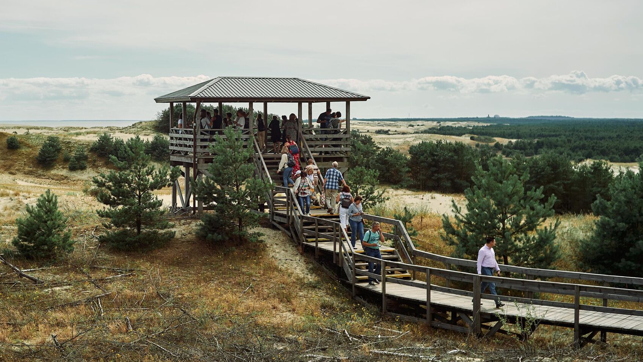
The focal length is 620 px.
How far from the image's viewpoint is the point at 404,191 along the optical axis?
4692 centimetres

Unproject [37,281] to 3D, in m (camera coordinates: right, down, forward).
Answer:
(-7.55, 2.66, 16.53)

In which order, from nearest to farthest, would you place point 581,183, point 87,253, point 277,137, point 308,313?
point 308,313
point 87,253
point 277,137
point 581,183

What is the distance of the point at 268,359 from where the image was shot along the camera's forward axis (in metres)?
12.0

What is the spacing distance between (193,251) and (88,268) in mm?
3421

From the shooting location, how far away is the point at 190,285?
1744 cm

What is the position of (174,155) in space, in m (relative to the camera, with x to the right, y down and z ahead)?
(-6.13, -1.07, 25.91)

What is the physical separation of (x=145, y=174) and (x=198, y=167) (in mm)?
4212

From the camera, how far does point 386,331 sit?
14.6 meters

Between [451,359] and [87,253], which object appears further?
[87,253]

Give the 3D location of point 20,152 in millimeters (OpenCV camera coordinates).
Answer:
(-26128, -2488, 53909)

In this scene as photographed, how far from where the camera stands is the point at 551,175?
1597 inches

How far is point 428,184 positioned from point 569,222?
18.0 meters

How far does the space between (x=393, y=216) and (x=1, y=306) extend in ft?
57.6

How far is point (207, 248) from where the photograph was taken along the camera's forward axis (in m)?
20.5

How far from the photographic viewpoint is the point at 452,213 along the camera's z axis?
37439mm

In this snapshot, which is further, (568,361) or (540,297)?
(540,297)

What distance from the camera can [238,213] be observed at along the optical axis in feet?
65.4

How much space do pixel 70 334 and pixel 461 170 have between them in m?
40.7

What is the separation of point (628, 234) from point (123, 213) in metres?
18.1

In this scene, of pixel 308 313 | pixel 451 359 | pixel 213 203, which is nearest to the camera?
pixel 451 359

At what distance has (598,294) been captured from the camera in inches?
519

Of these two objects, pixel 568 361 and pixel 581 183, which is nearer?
pixel 568 361
